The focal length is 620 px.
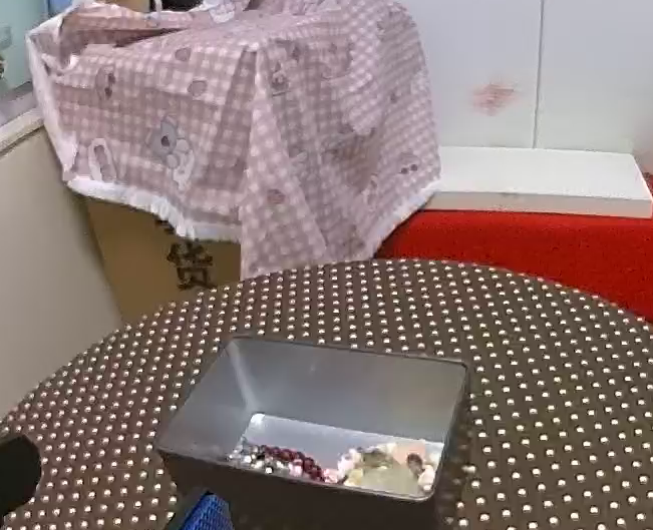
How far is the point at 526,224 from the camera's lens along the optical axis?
1.339m

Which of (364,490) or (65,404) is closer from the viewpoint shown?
(364,490)

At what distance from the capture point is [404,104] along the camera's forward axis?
1.423 meters

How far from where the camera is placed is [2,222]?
985mm

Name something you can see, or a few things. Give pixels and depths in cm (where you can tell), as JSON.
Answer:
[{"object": "grey metal tin", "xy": [196, 409], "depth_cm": 33.7}, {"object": "dark red bead bracelet", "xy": [284, 459]}]

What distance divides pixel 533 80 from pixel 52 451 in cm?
148.9

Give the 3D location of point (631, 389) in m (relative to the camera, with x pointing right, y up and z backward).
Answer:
(0.202, -0.081, -0.372)

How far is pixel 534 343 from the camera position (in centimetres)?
43.0

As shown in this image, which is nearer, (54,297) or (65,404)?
(65,404)

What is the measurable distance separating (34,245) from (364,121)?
0.684 meters

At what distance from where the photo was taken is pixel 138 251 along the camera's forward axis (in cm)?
120.2

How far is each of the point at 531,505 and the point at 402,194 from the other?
3.725ft

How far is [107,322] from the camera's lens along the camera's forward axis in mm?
1290

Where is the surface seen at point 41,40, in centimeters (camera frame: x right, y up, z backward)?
(-54.0, 41.9, -101.3)

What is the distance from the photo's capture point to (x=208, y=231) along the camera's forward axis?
1020 millimetres

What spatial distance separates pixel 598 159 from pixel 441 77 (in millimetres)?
474

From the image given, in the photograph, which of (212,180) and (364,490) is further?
(212,180)

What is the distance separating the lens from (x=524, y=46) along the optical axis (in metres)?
1.497
